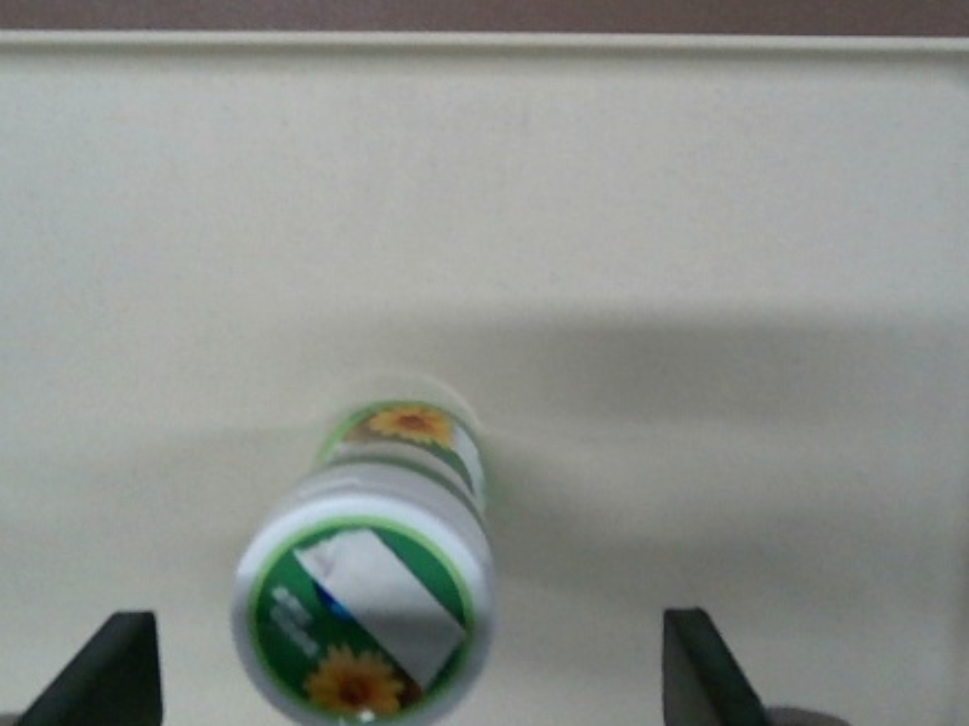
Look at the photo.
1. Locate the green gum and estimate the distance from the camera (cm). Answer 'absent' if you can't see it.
x=366, y=615, 14.5 cm
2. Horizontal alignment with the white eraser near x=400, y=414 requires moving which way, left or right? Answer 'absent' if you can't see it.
absent
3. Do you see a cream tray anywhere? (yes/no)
Yes
